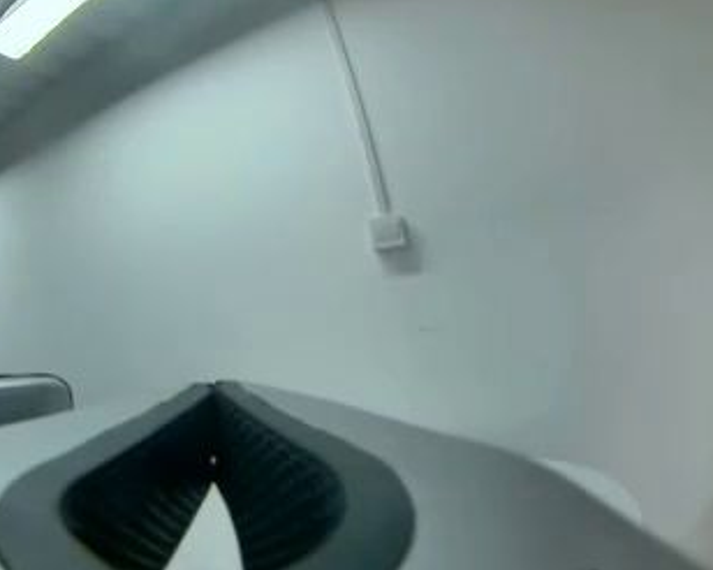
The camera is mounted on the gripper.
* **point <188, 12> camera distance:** 1.061 metres
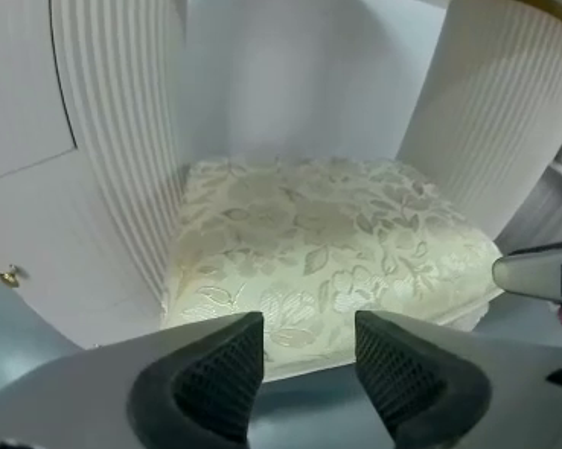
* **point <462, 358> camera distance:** 0.045 metres
